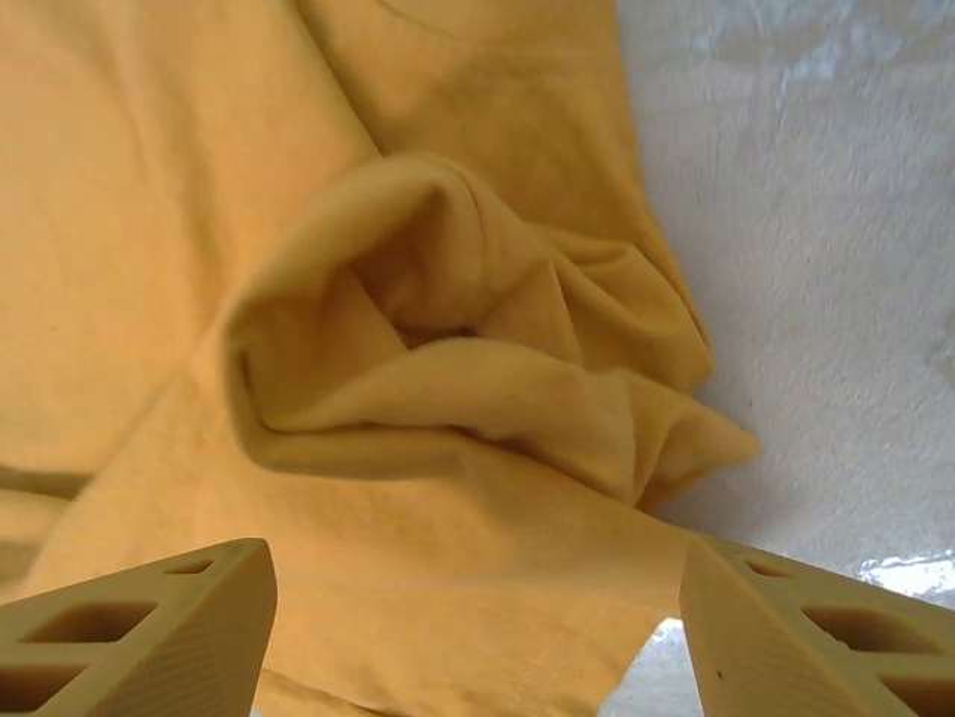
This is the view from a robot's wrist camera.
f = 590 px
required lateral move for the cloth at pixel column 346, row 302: left
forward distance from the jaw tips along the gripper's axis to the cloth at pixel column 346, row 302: 55 millimeters
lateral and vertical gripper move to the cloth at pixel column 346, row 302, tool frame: left by 30 millimeters, then up by 23 millimeters
